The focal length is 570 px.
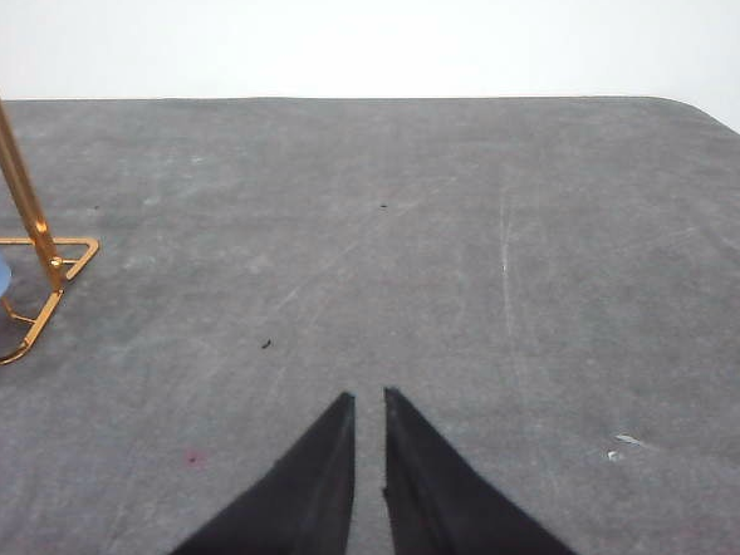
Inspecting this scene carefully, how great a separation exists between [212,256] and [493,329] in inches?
7.52

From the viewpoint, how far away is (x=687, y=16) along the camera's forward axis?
2.095 ft

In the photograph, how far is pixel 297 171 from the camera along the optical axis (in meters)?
0.501

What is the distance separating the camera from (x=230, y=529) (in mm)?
73

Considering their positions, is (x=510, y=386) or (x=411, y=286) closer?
(x=510, y=386)

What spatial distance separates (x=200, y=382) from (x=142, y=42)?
0.511 metres

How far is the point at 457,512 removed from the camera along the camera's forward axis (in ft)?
0.253

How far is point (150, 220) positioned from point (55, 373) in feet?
0.532

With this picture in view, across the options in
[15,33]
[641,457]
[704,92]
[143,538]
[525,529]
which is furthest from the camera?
[704,92]

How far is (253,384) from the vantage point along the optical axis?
0.284m

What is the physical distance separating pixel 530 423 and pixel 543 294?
107 mm

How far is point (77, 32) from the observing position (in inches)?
25.10

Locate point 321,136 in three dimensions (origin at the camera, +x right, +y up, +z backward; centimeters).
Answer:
(-5.0, 14.3, -57.5)

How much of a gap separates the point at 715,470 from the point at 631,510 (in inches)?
1.87

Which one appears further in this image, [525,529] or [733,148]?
[733,148]

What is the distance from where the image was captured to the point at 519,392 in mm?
281

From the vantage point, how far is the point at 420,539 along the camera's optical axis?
0.082 meters

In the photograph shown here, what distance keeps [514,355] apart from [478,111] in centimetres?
41.4

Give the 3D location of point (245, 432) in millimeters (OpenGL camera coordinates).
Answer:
(-57, -71, -259)

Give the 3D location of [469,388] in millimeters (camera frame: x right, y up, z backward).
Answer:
(49, -55, -283)

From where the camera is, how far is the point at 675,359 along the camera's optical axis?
301 mm

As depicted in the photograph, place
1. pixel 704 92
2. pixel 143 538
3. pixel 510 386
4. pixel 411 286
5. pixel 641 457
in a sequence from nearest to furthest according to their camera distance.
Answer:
pixel 143 538, pixel 641 457, pixel 510 386, pixel 411 286, pixel 704 92

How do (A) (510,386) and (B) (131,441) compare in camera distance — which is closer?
(B) (131,441)
